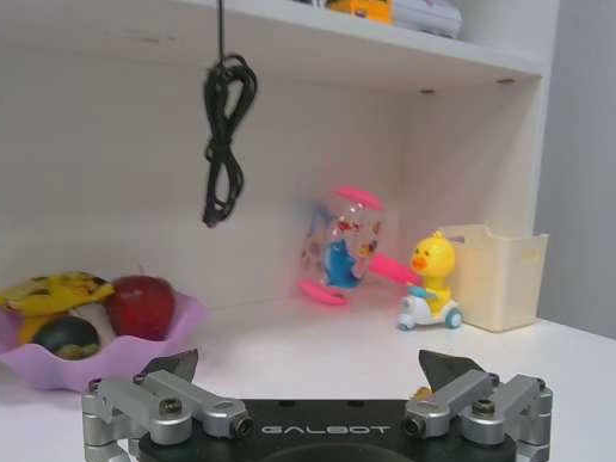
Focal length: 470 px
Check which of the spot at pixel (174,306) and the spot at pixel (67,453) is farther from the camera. The spot at pixel (174,306).
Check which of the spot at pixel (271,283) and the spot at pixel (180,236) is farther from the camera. The spot at pixel (271,283).
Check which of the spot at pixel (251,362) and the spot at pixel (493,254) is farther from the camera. The spot at pixel (493,254).
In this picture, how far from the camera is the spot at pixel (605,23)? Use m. Roughly 0.863 meters.
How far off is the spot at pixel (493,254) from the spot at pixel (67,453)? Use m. Roughly 0.503 meters.
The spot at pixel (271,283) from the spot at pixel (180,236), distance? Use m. Roughly 0.165 meters.
